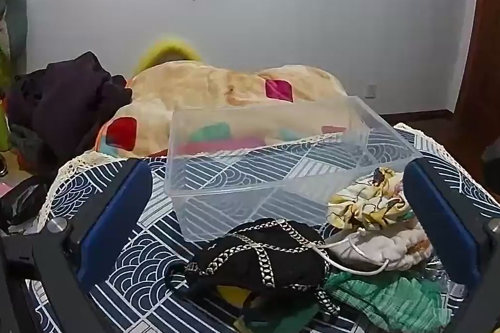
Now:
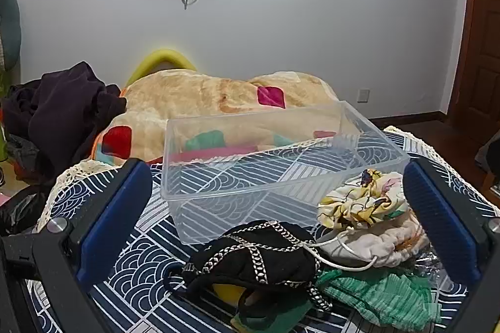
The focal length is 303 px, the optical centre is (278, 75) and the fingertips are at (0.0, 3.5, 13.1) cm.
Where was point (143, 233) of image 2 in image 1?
[145, 229]
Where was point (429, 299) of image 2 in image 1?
[439, 304]
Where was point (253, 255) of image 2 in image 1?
[259, 257]
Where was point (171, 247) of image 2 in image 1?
[174, 243]
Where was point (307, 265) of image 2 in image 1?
[316, 268]
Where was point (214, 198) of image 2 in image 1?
[220, 195]
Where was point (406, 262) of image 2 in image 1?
[417, 265]
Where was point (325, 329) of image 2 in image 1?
out of view
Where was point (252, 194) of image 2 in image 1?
[259, 190]
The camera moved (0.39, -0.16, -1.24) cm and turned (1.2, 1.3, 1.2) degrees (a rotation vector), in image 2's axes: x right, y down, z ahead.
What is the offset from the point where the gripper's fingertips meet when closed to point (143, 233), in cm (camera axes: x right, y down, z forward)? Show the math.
Same point in image 1: (145, 229)
Lens distortion: too large to triangulate
Depth by eye: about 27.1 cm
Right of the camera: about -14.5 cm
Down from the camera: about 17.2 cm
Offset = (right, down, depth) - fingertips = (-14.5, 17.2, 27.1) - (0.0, 3.5, 13.1) = (-14.5, 13.7, 14.0) cm
Is that point where the fingertips would close? no
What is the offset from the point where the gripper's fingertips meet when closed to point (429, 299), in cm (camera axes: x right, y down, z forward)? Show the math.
Same point in image 1: (439, 304)
Lens distortion: too large to triangulate
Depth by eye: about 17.5 cm
Right of the camera: about 12.5 cm
Down from the camera: about 18.6 cm
Offset = (right, down, depth) - fingertips = (12.5, 18.6, 17.5) - (0.0, 3.5, 13.1) = (12.5, 15.1, 4.4) cm
Is that point where the fingertips would close? no
